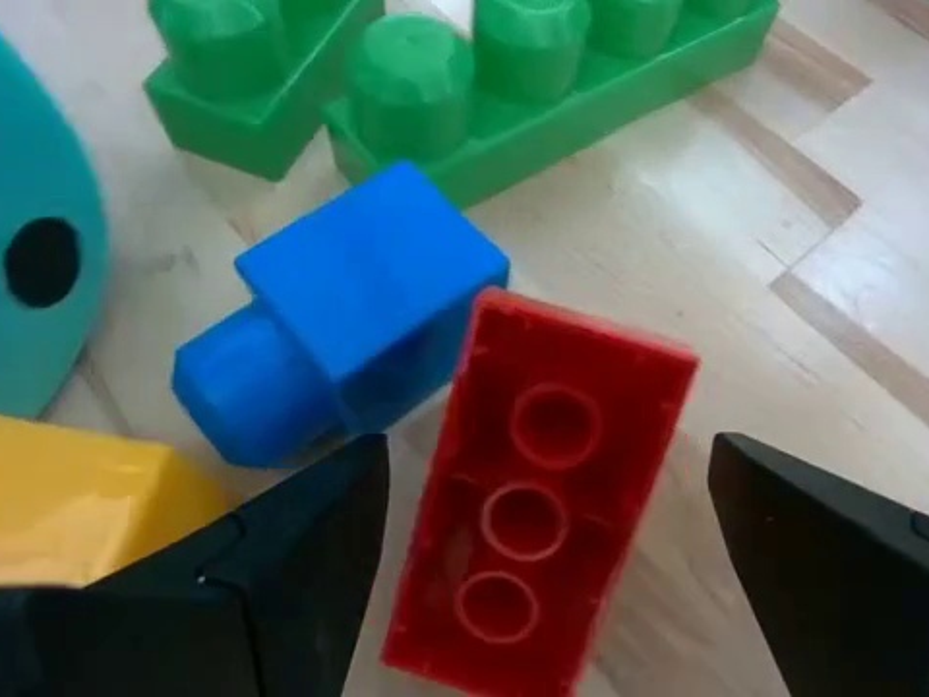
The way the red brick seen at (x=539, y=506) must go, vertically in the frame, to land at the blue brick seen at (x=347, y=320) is up.
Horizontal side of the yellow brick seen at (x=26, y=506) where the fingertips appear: right
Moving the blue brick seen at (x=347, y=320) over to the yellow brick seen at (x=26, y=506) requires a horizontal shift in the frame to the left.
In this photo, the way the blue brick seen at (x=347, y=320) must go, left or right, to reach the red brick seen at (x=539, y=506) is right.
